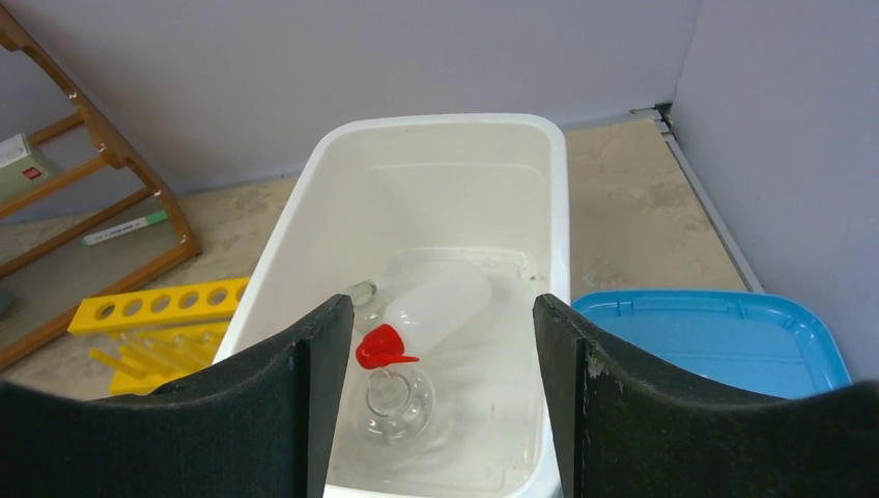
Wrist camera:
<question>How is the white squeeze bottle positioned relative to the camera? Give its x, y, z in cm, where the axes are x right, y down, z forward.</question>
<answer>(-0.9, 4.9, 42.4)</answer>
